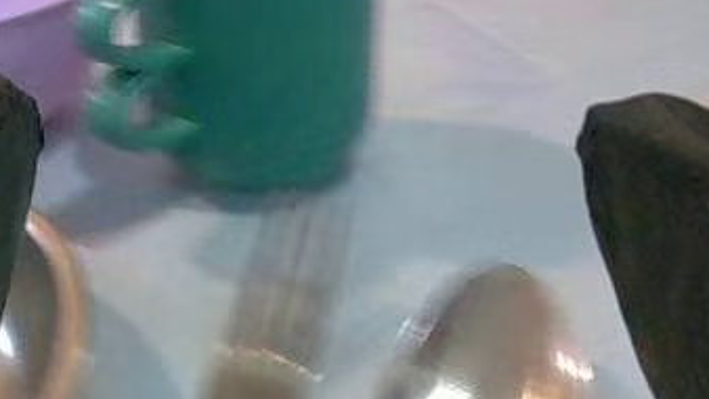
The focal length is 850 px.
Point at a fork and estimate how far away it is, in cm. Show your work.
Position in the image: (267, 358)
Edges: (213, 367), (304, 397)
Size in pixels = sqrt((304 - 213)^2 + (397 - 367)^2) = 96 px
Actual size ≈ 2.3 cm
Depth = focal length * actual size / size in pixels = 850 * 2.3 / 96 = 20.4 cm
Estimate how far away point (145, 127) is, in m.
0.245
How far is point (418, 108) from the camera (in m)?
0.329
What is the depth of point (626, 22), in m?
0.396
